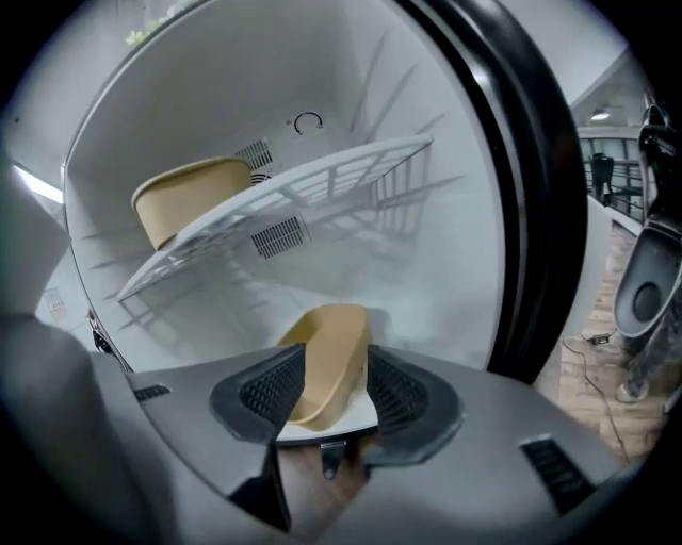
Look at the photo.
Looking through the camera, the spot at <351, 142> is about 9in away.
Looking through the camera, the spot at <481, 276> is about 4in away.
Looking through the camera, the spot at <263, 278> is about 11in away.
